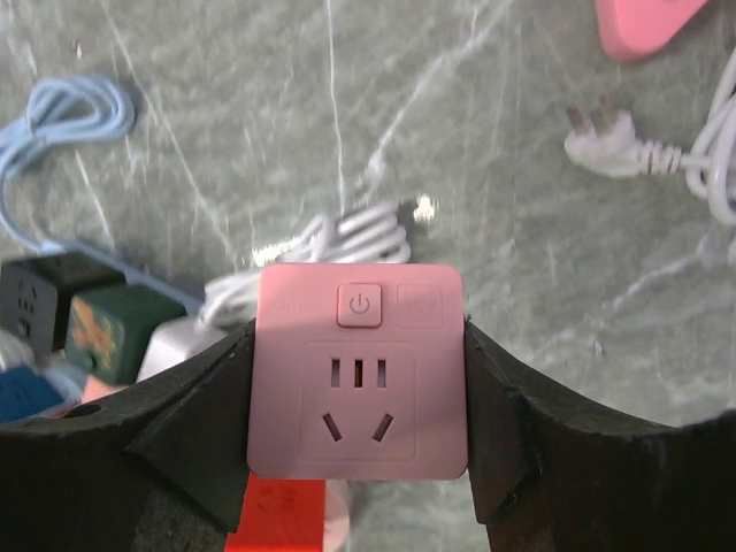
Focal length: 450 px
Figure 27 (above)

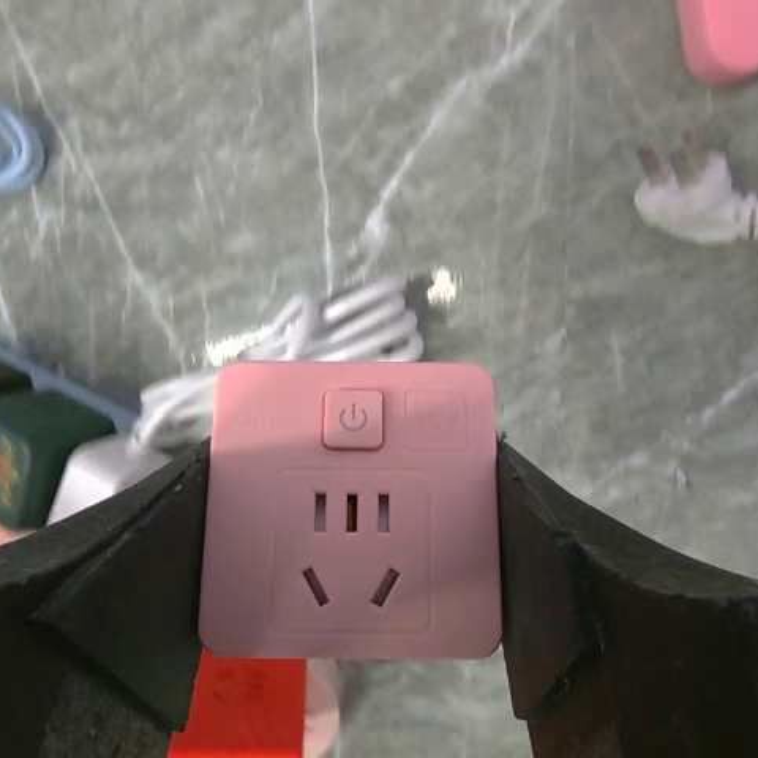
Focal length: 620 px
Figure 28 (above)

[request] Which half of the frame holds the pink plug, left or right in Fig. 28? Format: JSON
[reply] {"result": "right"}
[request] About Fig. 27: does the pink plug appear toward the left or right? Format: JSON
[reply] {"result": "right"}
